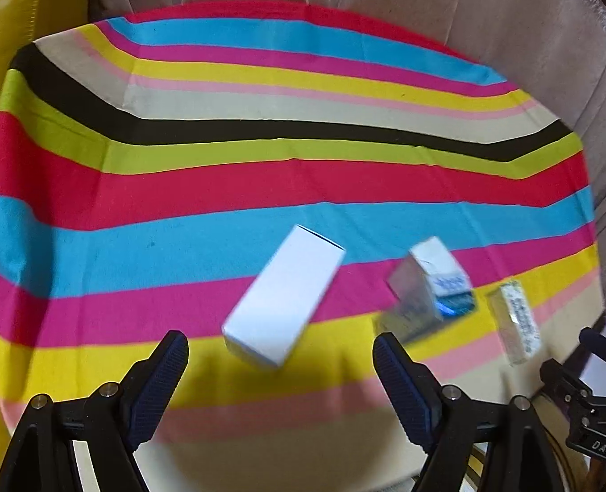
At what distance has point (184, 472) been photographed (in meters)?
0.109

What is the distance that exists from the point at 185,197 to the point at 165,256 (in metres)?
0.062

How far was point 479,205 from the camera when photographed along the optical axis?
0.989 feet

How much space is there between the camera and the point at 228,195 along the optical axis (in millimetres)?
235

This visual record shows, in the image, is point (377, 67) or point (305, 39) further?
point (377, 67)

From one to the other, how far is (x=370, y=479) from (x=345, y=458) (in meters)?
0.025

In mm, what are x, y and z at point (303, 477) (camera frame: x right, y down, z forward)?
(4, 137, 121)

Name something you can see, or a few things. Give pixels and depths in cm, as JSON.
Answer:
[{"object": "white box", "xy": [284, 303], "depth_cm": 14.2}]

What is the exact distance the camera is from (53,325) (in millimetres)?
136

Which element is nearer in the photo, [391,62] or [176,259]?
[176,259]

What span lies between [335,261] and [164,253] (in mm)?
128

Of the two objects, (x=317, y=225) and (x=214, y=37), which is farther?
(x=214, y=37)

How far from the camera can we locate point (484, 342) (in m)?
0.191

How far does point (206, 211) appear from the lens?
22.0cm

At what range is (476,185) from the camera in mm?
329

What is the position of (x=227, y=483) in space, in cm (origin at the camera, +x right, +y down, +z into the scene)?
(-4.0, 13.8, 11.1)

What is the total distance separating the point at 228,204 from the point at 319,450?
20.0 cm

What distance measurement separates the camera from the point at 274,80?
35.4 centimetres
